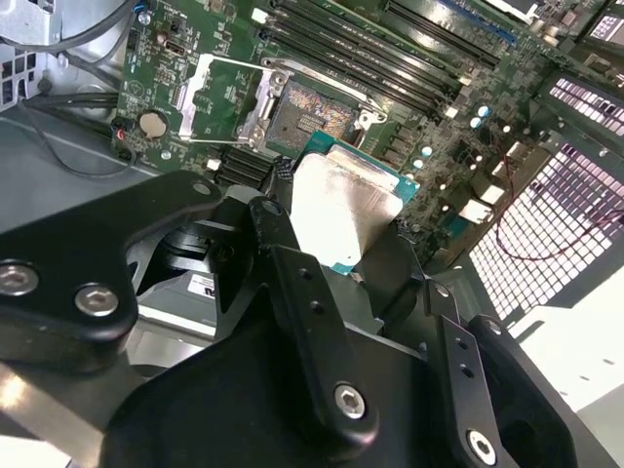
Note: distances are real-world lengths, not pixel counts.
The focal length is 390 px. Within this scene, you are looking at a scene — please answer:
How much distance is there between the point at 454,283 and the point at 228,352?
0.900 ft

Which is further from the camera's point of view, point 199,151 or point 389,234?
point 199,151

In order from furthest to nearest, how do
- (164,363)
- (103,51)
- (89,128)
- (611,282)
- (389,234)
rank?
(164,363), (89,128), (103,51), (611,282), (389,234)

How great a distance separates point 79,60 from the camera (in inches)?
11.50

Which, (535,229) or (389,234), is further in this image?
(535,229)

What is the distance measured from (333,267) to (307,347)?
0.285ft

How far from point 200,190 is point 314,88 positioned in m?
0.209

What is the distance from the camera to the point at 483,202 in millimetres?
311

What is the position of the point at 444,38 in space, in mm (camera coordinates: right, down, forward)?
(91, -132, 261)

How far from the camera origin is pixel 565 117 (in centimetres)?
25.5

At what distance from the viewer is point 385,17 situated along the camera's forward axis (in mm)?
258

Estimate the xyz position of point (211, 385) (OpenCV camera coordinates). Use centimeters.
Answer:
(-1.6, 2.5, 6.2)

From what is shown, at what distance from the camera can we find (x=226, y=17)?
10.28 inches

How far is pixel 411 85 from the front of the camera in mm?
282

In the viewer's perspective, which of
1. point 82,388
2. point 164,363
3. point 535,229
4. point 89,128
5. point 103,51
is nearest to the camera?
point 82,388

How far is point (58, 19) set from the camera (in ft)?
0.654

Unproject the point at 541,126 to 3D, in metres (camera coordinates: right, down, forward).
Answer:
(0.174, -0.080, 0.289)

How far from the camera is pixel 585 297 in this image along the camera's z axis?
21.1 centimetres

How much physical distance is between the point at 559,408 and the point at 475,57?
0.246 metres

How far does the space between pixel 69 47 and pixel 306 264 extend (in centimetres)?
21.8

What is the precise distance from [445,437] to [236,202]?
0.080 metres

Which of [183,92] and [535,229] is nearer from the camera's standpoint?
[535,229]

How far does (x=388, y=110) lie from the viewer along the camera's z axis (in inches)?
11.62
